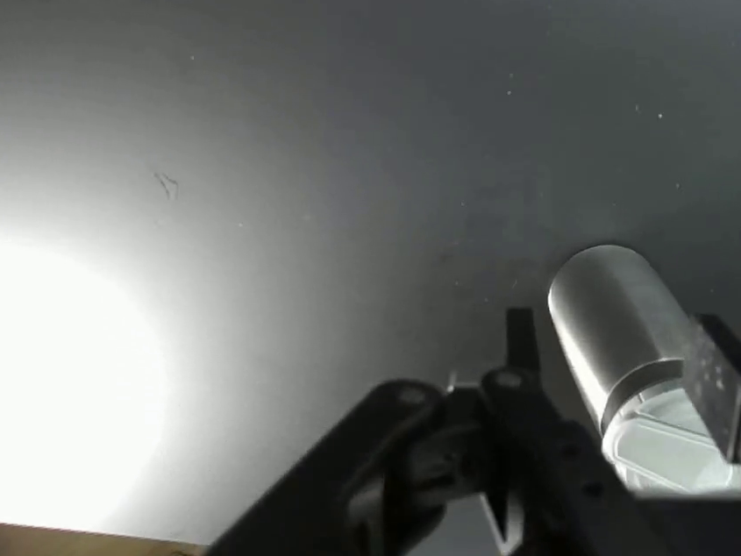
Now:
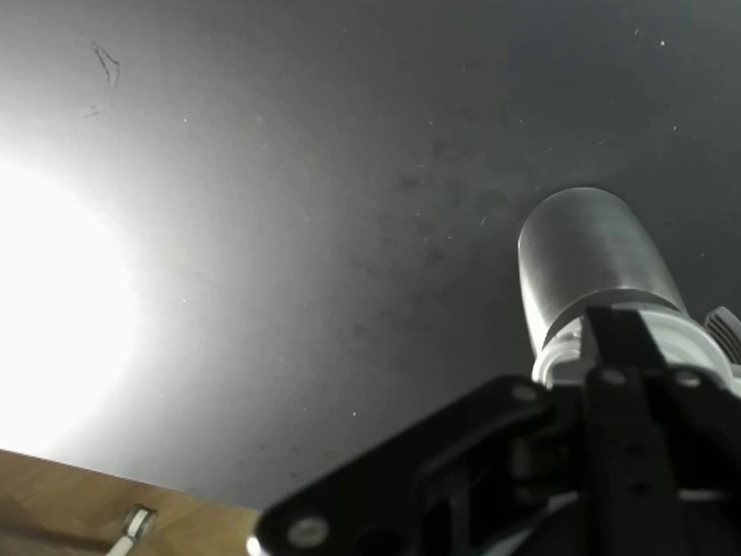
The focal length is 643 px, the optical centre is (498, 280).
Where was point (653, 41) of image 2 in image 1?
[652, 115]
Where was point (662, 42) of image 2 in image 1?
[660, 115]
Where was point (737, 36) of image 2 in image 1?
[725, 103]
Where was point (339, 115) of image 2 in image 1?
[379, 206]
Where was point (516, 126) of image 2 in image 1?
[537, 199]
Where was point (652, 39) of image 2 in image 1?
[651, 112]
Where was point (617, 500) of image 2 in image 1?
on the gripper
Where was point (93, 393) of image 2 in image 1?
[171, 473]
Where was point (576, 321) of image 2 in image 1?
[636, 399]
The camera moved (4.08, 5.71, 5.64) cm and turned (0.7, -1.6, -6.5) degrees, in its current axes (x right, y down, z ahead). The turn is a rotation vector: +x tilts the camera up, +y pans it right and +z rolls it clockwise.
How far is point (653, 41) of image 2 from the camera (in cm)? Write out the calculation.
Same point in image 1: (652, 115)
Lens distortion: small
Corrected for the turn = (652, 115) rotated by (-0.7, 1.6, 6.5) degrees = (688, 142)
Parallax in y = 142 − 41 = 101 px
Pixels from centre = 142 − 280 = -138 px
Depth = (focal length × move down − pixels from centre × move ahead) ÷ parallax = (643 × 5.71 − (-138) × 5.64) ÷ 101 = (3671.53 − (-778.32)) ÷ 101 = 4449.85 ÷ 101 = 44.1 cm
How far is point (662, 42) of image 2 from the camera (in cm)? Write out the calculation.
Same point in image 1: (660, 115)
Lens distortion: small
Corrected for the turn = (660, 115) rotated by (-0.7, 1.6, 6.5) degrees = (696, 143)
Parallax in y = 143 − 42 = 101 px
Pixels from centre = 143 − 280 = -137 px
Depth = (focal length × move down − pixels from centre × move ahead) ÷ parallax = (643 × 5.71 − (-137) × 5.64) ÷ 101 = (3671.53 − (-772.68)) ÷ 101 = 4444.21 ÷ 101 = 44.0 cm
